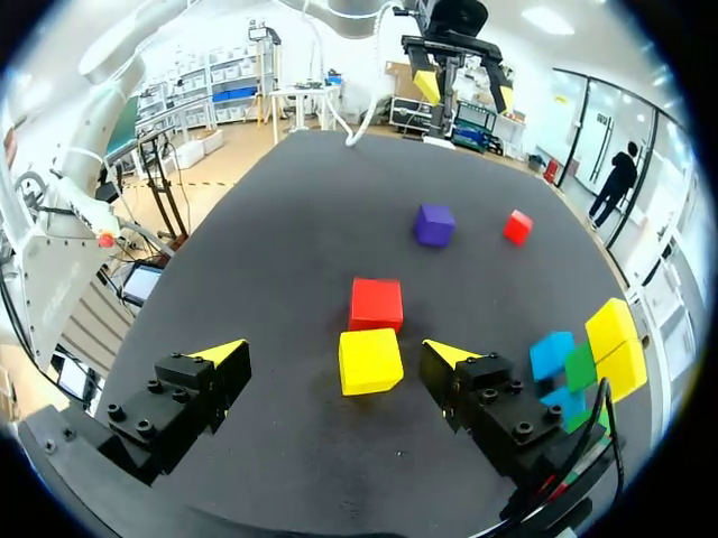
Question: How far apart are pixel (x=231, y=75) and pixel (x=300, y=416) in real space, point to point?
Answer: Approximately 4730 millimetres

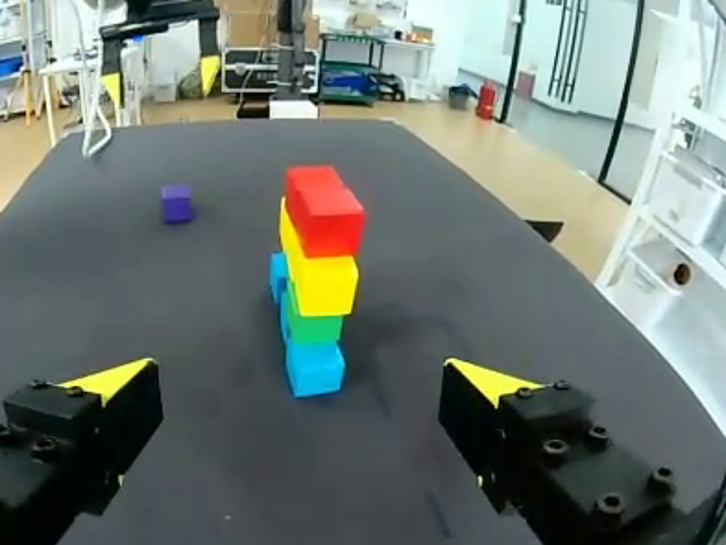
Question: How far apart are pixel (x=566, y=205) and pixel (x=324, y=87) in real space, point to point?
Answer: Approximately 2692 millimetres

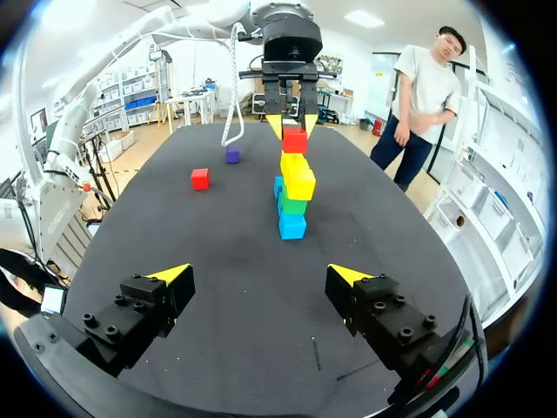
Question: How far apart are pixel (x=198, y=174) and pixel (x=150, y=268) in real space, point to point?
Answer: Approximately 190 millimetres

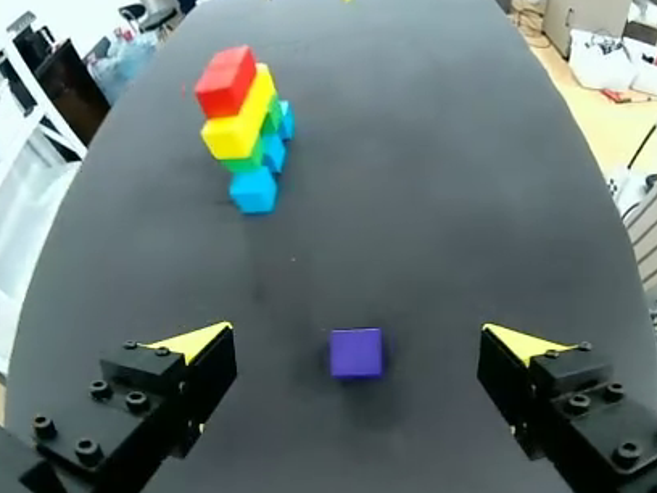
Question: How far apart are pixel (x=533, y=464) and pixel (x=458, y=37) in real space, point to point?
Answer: Approximately 520 millimetres

